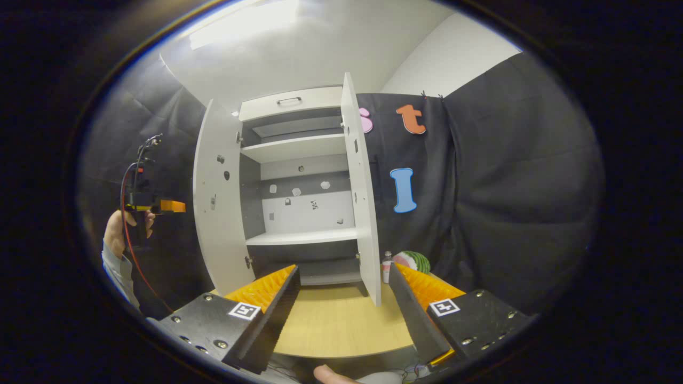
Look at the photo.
[request] how far away is the table at pixel [336, 320] from the camera in this shot
Use m. Return JSON.
[reply] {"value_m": 0.517}
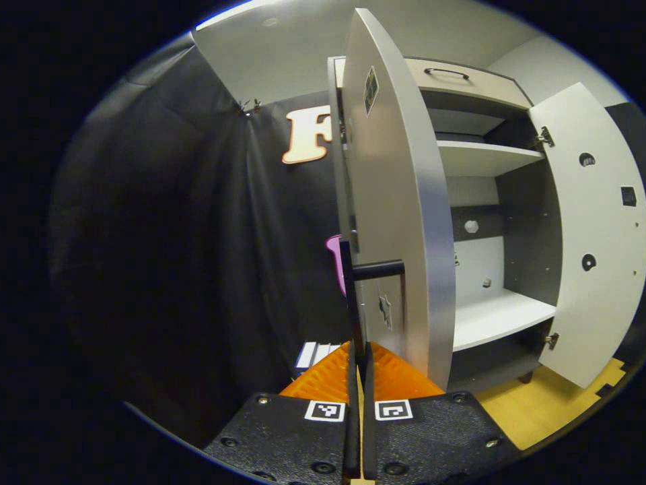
[request] how far away is point [508, 199] from the camera in this shot
Use m. Return JSON.
[reply] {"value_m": 0.349}
